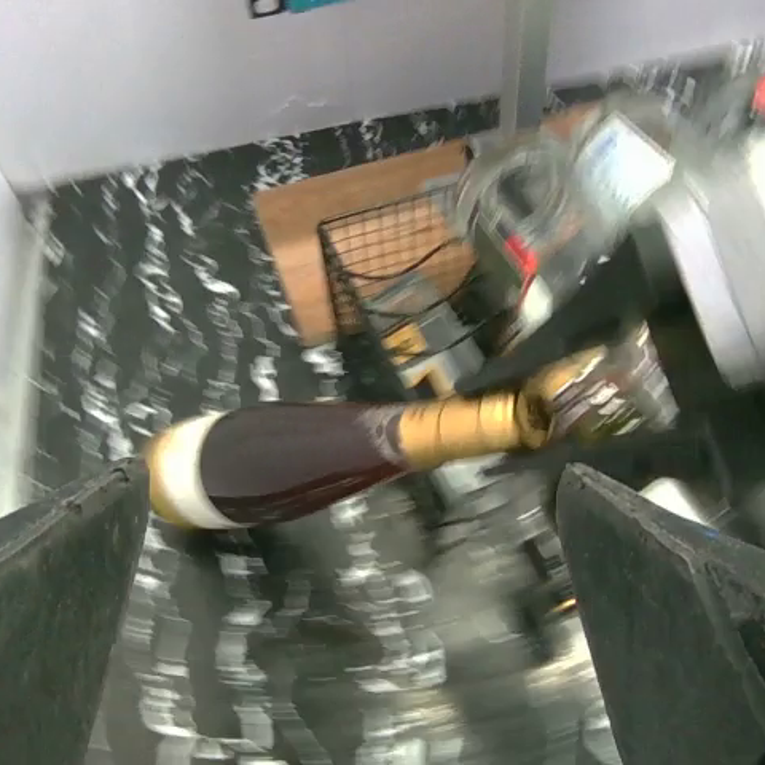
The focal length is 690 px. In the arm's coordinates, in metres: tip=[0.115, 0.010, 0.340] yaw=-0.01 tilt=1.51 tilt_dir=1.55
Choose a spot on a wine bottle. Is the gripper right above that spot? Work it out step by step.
Wine bottle: at (258, 462)
Where the gripper would land: (280, 742)
Offset right in the picture ≈ -0.025 m
Offset up in the picture ≈ 0.097 m
Picture right, in the arm's axes = (cos(yaw), sin(yaw)) = (cos(-0.01), sin(-0.01)) = (1.000, -0.010)
Picture up, in the arm's axes = (-sin(yaw), cos(yaw)) = (0.010, 1.000)
Move = offset right * picture right + offset up * picture up = -0.025 * (1.000, -0.010) + 0.097 * (0.010, 1.000) = (-0.024, 0.097) m
New position = tip + move = (0.115, 0.010) + (-0.024, 0.097) = (0.091, 0.107) m
Distance to move = sqrt((-0.024)^2 + 0.097^2) = 0.100 m
Lined up (within 0.02 m)? 0.100 >= 0.02, so no
